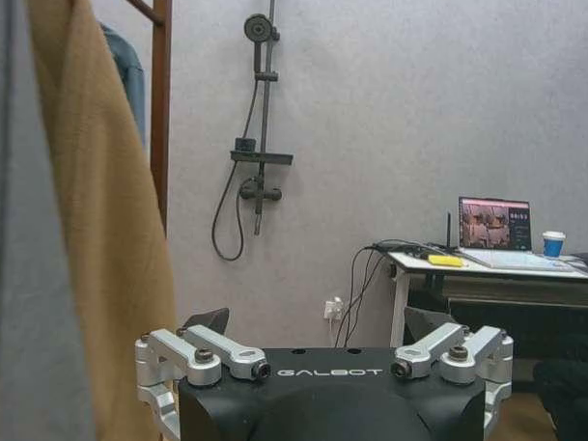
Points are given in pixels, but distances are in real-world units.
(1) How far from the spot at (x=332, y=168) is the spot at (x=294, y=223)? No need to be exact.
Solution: Approx. 32 centimetres
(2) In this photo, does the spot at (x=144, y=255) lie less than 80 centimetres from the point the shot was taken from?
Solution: Yes
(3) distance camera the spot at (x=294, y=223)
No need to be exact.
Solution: Approx. 186 centimetres
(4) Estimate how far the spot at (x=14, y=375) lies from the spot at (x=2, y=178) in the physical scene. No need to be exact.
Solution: Approx. 16 centimetres
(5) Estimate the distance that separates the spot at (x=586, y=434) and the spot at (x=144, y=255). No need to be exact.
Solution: Approx. 139 centimetres
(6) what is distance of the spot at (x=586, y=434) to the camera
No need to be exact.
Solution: Approx. 111 centimetres
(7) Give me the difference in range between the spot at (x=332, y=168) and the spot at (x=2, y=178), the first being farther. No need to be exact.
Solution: Approx. 153 centimetres
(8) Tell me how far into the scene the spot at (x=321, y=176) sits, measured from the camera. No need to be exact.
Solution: Approx. 184 centimetres
